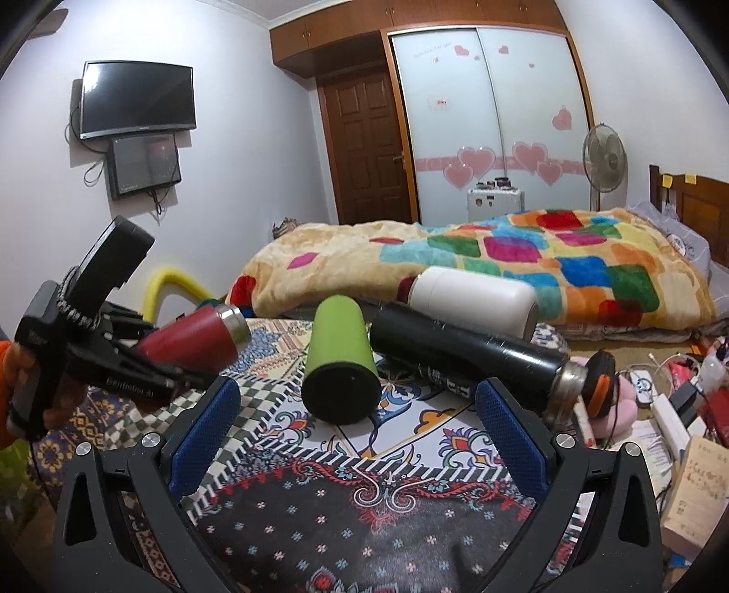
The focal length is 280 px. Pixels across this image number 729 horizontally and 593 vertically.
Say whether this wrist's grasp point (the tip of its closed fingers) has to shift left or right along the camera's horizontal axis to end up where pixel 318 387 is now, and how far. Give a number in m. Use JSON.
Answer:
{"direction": "left", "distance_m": 0.031}

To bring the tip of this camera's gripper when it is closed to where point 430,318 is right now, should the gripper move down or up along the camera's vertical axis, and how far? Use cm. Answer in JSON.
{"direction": "up", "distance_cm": 2.2}

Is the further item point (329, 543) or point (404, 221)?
point (404, 221)

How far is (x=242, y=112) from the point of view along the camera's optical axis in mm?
1587

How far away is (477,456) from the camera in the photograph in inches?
6.84

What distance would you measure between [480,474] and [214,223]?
68.78 inches

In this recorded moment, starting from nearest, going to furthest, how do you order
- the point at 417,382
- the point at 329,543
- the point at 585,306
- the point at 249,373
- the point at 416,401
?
the point at 329,543, the point at 416,401, the point at 417,382, the point at 249,373, the point at 585,306

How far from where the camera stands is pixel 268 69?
1.745m

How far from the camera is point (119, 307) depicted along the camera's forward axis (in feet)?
0.643

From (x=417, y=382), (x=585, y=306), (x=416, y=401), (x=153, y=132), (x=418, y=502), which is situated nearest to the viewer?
(x=418, y=502)

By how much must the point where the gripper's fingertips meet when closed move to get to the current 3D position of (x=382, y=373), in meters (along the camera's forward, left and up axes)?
(0.162, -0.027, -0.039)

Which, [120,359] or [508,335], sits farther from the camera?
[508,335]

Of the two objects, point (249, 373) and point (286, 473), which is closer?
point (286, 473)

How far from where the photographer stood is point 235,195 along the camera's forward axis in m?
1.654

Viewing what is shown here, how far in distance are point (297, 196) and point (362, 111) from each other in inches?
44.34

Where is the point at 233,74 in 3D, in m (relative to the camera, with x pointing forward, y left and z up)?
(1.402, 0.897, 1.665)

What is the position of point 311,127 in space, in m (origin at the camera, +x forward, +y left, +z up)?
(2.522, 0.465, 1.823)

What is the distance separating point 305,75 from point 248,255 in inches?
83.41

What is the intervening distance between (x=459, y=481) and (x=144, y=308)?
1.412 metres

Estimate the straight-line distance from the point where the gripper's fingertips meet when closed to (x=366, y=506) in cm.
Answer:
10.0

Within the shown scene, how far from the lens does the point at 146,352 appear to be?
0.592 feet

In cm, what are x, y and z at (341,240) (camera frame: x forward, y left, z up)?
(85.1, 4.4, 19.1)

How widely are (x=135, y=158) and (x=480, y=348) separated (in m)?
1.471

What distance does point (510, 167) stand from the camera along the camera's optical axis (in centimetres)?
167.0

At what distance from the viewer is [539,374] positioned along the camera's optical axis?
16.3 cm

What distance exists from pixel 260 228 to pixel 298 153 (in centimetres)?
95.9

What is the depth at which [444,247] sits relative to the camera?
0.683 meters
